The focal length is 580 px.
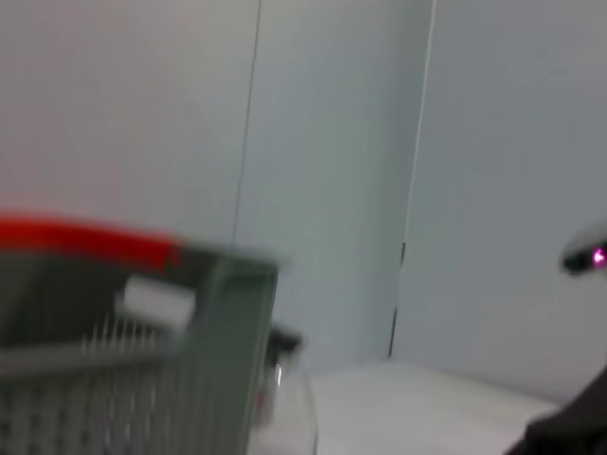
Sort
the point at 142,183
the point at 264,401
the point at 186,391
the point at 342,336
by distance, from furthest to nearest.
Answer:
the point at 342,336, the point at 142,183, the point at 264,401, the point at 186,391

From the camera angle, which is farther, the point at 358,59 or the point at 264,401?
the point at 358,59

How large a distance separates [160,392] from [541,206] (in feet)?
2.425

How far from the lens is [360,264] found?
857mm

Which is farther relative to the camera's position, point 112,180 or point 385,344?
point 385,344

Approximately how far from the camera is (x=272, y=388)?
440 mm

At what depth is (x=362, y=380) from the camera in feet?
2.639

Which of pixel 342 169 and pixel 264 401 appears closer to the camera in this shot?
pixel 264 401

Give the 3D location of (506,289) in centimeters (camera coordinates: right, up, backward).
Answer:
(31.1, -8.7, -86.4)

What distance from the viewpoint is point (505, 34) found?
0.910 metres

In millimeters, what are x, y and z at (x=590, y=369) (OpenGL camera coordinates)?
(399, -188, -795)

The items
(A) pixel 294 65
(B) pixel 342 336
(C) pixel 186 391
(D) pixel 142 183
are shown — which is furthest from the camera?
(B) pixel 342 336

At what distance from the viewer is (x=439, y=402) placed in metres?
0.748

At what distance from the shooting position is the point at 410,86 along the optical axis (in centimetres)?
93.6

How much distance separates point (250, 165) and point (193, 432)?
0.416m

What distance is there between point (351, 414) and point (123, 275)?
0.346 meters

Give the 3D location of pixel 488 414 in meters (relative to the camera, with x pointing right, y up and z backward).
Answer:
(0.237, -0.228, -0.723)

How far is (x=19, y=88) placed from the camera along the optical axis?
1.441 ft

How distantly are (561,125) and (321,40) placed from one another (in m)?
0.381

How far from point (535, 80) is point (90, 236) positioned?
70.9cm

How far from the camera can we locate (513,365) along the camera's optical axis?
2.787 ft

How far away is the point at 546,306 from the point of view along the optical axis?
2.730ft

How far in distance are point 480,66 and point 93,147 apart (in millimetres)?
663
